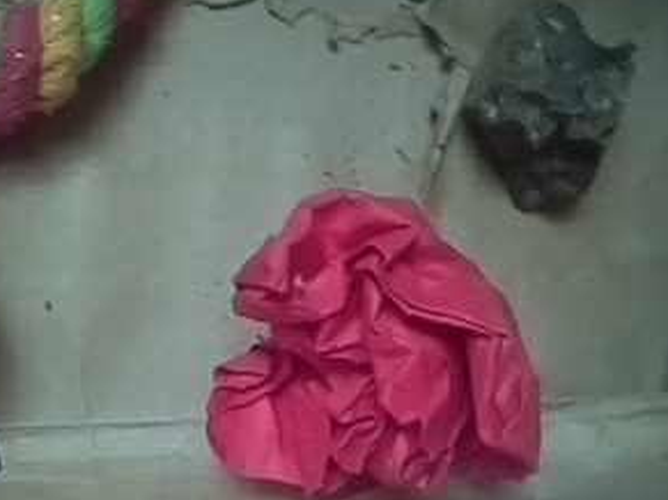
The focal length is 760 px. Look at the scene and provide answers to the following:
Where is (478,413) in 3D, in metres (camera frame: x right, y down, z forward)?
(0.024, 0.027, 0.125)

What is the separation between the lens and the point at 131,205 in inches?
6.52

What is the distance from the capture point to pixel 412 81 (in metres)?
0.182

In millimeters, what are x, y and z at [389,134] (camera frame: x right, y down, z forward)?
(12, -26, 180)

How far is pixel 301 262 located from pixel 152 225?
0.047 meters

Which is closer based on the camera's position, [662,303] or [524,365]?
[524,365]

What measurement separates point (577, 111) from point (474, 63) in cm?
3.4

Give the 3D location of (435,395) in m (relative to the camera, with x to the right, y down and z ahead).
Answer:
(0.017, 0.024, 0.129)

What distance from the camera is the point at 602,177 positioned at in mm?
186

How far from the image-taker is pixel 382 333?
0.422ft

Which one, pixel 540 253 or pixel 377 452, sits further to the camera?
pixel 540 253

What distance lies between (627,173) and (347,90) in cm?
6.8

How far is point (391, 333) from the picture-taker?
12.8cm

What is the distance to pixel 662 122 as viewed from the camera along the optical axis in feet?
0.615

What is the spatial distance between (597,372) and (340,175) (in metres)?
0.075

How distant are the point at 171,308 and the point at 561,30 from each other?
9.9 cm

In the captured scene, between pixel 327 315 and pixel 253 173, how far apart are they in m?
0.048

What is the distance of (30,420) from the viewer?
15.5 cm

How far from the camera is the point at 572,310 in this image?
181 mm

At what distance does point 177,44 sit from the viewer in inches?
6.77
